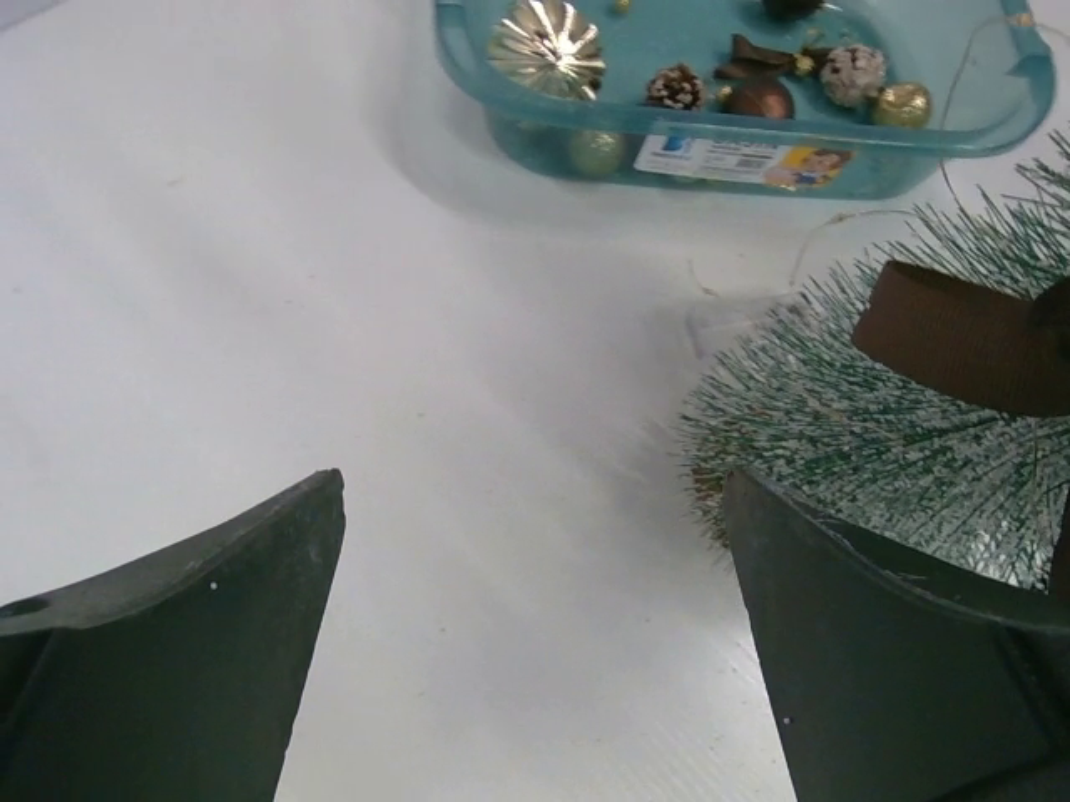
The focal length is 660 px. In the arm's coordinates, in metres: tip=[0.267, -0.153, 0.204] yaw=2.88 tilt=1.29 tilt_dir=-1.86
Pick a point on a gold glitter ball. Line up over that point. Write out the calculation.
Gold glitter ball: at (905, 104)
Where the gripper would land: (512, 594)
Error right in the image: about 0.263 m
Error up in the image: about 0.317 m
Image right, in the arm's axes = (cos(yaw), sin(yaw)) = (cos(2.88), sin(2.88)) = (-0.966, 0.259)
Image up, in the arm's axes = (-sin(yaw), cos(yaw)) = (-0.259, -0.966)
Move = error right * image right + error up * image up = 0.263 * (-0.966, 0.259) + 0.317 * (-0.259, -0.966) = (-0.336, -0.238) m
New position = tip + move = (0.267, -0.153) + (-0.336, -0.238) = (-0.069, -0.391) m
Length of the move = sqrt((-0.336)^2 + (-0.238)^2) = 0.412 m
Already lined up (within 0.02 m)? 0.412 >= 0.02, so no
